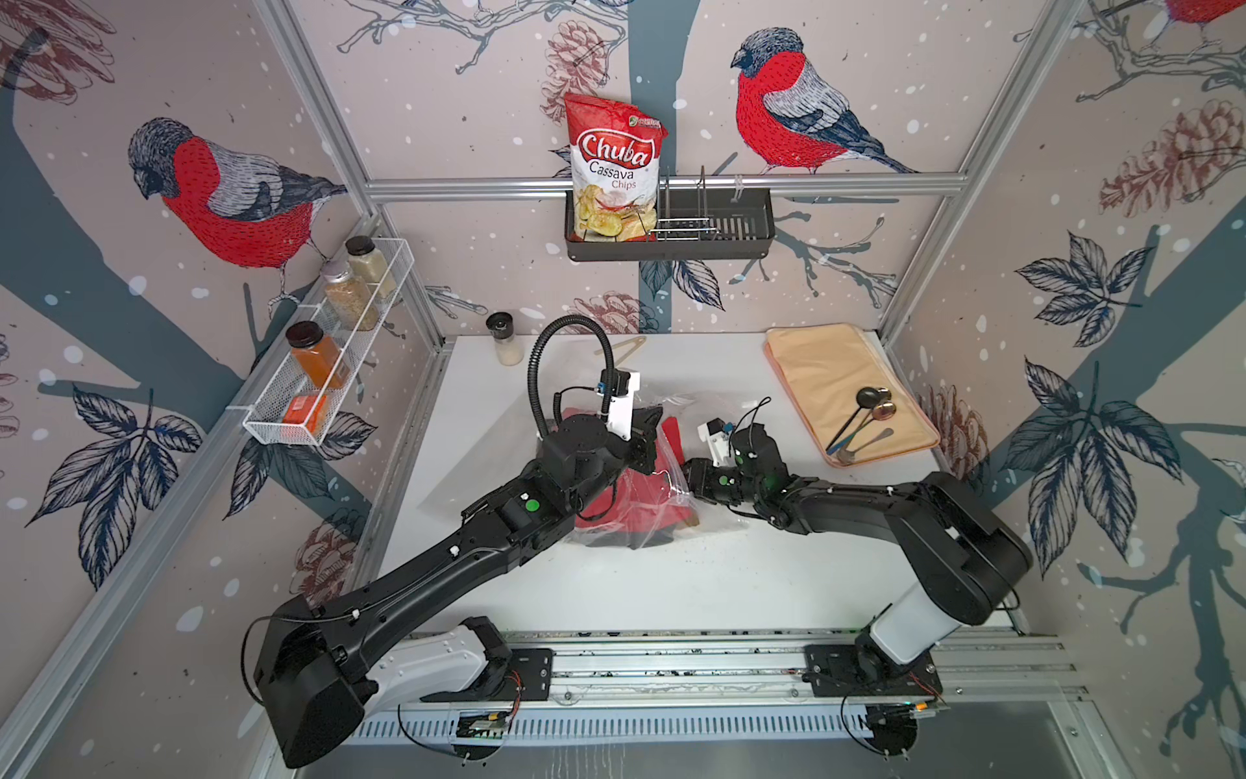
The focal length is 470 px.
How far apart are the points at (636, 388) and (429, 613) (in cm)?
33.6
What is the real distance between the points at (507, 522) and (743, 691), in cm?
49.1
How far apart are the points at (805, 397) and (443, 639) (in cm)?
86.1
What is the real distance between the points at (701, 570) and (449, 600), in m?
0.512
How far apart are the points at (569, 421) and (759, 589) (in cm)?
52.6
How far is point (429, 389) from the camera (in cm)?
117.3
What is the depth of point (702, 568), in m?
0.862
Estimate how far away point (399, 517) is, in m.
0.934
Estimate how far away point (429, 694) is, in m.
0.727
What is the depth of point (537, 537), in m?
0.526
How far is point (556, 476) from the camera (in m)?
0.529
